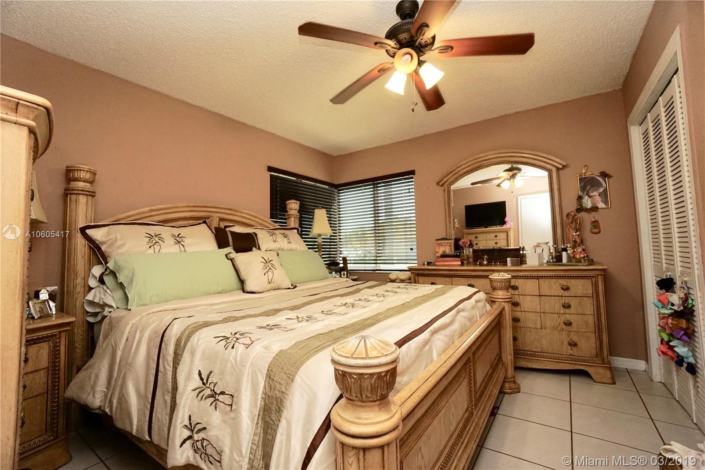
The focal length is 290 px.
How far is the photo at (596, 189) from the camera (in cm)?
268.7
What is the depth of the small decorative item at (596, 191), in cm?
268.7
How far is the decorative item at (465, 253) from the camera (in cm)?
312.8
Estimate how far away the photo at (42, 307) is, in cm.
172.0
